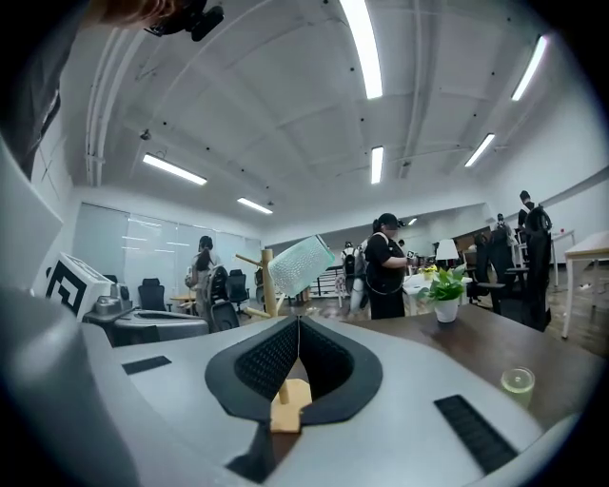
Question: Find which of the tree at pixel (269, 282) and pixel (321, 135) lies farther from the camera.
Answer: pixel (321, 135)

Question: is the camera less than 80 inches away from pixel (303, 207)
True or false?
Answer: false

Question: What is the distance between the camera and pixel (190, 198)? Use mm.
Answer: 2988 millimeters

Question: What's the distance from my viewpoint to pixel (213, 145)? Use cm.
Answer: 232.0 centimeters

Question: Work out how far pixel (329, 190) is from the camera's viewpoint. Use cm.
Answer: 444.2 centimeters

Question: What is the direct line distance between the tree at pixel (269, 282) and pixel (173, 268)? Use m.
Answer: 3.476 meters

